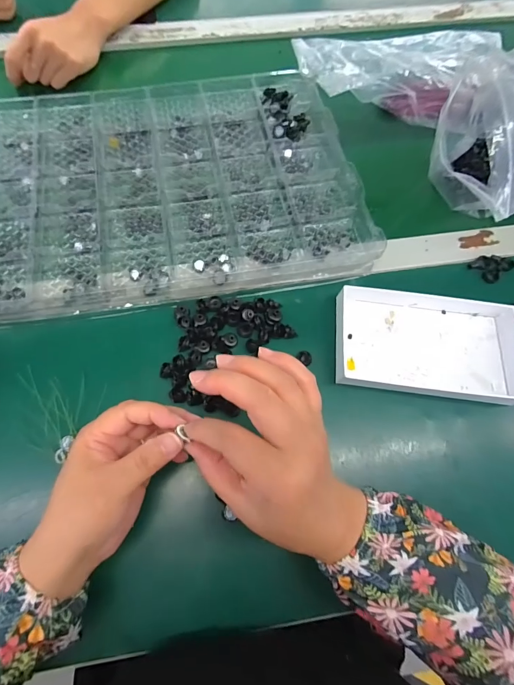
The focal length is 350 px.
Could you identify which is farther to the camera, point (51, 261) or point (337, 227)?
point (337, 227)

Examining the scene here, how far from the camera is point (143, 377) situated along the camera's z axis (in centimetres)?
33.5

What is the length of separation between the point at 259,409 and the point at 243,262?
0.221 meters

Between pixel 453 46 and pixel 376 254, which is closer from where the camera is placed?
pixel 376 254

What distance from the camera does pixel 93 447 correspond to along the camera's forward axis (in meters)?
0.226

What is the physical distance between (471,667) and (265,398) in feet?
0.725

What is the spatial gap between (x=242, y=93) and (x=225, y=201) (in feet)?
0.598

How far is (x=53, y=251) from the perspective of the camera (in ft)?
1.161

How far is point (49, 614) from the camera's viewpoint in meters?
0.207

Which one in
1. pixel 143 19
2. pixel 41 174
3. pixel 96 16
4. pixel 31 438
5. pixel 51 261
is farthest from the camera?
pixel 143 19

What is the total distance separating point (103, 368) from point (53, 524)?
155 mm

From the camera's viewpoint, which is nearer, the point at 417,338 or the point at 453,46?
the point at 417,338

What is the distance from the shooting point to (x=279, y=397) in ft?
0.679

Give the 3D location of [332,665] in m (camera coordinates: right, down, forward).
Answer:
(0.067, 0.301, 0.340)

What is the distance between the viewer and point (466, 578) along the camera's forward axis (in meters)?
0.250

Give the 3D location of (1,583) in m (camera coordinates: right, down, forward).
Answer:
(-0.159, 0.149, 0.202)

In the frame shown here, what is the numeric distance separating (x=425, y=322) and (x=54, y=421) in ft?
1.255

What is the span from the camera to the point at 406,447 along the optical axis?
0.349 meters

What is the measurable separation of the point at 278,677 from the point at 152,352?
33.4 cm

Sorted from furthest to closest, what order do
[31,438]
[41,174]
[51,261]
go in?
[41,174] > [51,261] > [31,438]

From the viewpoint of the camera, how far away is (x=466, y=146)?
1.515 ft

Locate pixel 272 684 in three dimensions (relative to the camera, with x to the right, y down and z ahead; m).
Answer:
(0.011, 0.324, 0.340)

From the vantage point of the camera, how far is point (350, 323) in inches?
15.11
